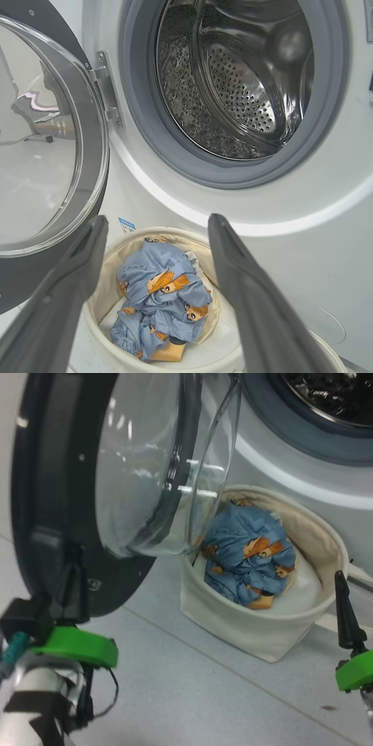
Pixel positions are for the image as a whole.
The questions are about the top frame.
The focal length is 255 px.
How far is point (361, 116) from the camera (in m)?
0.247
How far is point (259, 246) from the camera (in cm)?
40.0
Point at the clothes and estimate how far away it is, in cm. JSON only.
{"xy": [159, 295], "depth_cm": 39.8}
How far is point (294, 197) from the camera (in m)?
0.341
